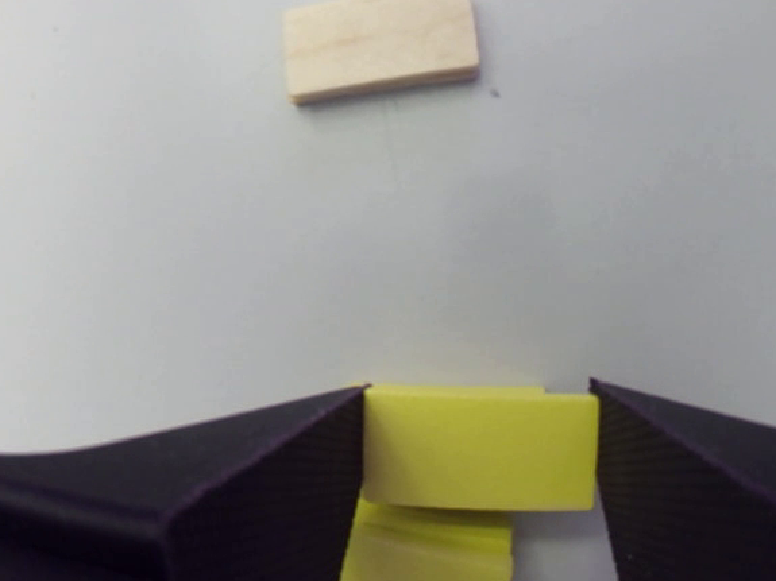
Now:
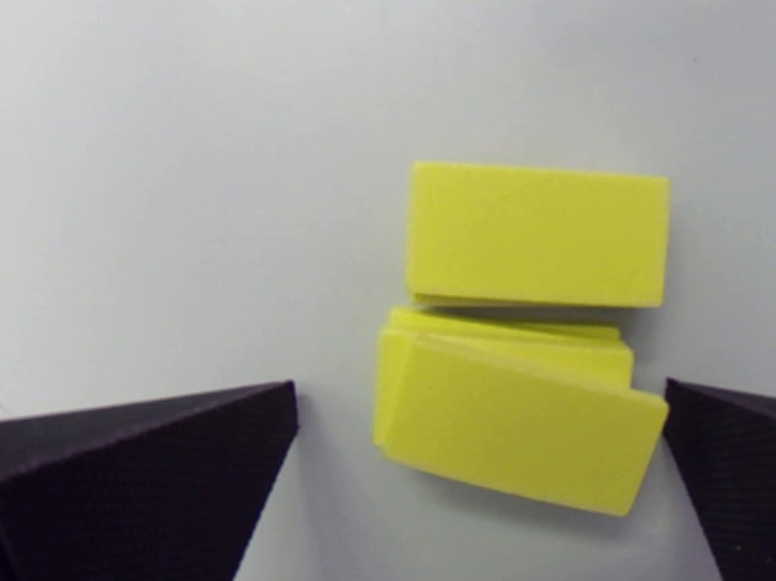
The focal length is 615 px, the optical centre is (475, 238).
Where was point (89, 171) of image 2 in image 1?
[72, 328]
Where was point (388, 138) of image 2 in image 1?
[317, 334]
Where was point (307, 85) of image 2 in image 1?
[249, 281]
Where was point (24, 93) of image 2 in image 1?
[11, 246]
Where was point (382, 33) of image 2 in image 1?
[312, 239]
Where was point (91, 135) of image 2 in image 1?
[71, 296]
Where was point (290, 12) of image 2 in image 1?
[233, 211]
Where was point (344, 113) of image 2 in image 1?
[281, 309]
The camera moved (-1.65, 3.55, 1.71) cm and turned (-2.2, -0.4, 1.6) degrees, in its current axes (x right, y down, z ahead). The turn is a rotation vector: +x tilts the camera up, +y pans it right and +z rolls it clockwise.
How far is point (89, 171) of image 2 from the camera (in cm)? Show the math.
In image 1: (72, 328)
Lens distortion: too large to triangulate
Depth ≈ 11.5 cm
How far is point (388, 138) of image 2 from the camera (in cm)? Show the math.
In image 1: (317, 334)
Lens distortion: small
Without the rotation = (317, 334) rotated by (2.2, 0.4, -1.6) degrees = (325, 314)
Shift in y = 314 - 138 = 176 px
Pixels from centre = 314 - 238 = 76 px
Depth = (focal length · move down - pixels from centre · move ahead) / shift = (615 · 3.55 - 76 · 1.71) / 176 = (2183.25 - 129.96) / 176 = 2053.29 / 176 = 11.7 cm
